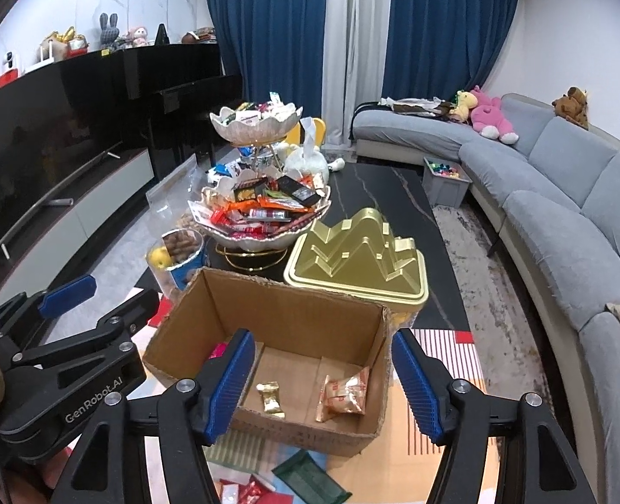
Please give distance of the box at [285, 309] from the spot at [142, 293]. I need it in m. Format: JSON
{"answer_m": 0.2}
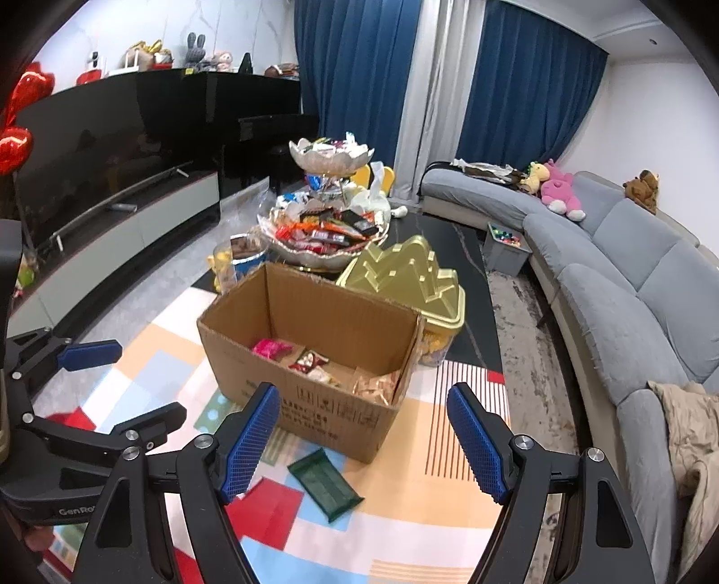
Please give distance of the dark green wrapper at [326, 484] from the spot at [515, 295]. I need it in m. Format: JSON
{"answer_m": 1.5}
